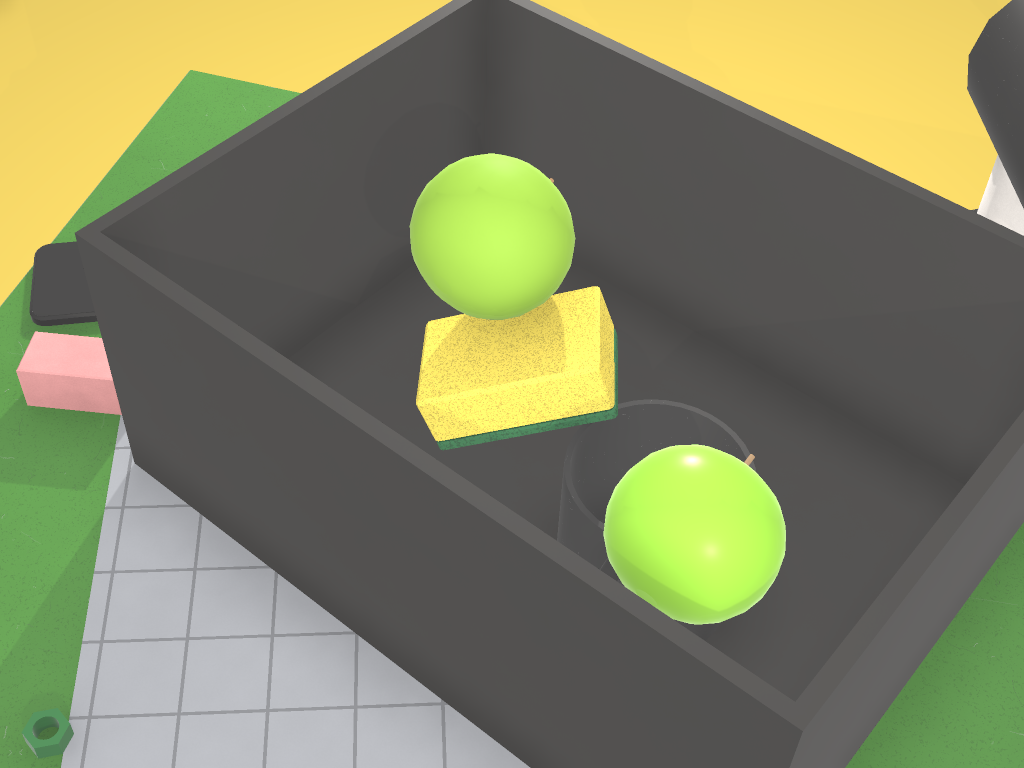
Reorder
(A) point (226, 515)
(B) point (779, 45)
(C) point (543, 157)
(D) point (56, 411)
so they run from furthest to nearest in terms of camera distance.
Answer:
(B) point (779, 45), (C) point (543, 157), (D) point (56, 411), (A) point (226, 515)

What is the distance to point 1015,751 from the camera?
68.2cm

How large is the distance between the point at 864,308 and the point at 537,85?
23.3 cm

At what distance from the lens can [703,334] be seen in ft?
2.828

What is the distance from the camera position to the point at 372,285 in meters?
0.873

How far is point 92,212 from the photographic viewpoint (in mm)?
930

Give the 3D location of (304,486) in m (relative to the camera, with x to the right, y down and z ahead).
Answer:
(-0.097, 0.048, 0.653)

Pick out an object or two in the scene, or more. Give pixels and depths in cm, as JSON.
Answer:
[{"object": "block", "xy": [67, 374], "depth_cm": 78.8}]

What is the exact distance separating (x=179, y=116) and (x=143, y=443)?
33.3 cm

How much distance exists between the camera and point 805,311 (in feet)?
2.605

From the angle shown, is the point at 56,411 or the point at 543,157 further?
the point at 543,157

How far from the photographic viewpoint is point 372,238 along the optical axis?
847mm

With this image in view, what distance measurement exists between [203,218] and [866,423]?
1.281ft

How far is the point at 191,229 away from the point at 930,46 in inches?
70.72

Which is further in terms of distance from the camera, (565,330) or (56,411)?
(56,411)

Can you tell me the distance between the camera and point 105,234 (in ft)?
2.183

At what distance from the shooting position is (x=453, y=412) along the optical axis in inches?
26.99

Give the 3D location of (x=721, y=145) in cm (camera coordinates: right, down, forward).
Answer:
(11.4, -13.0, 76.4)
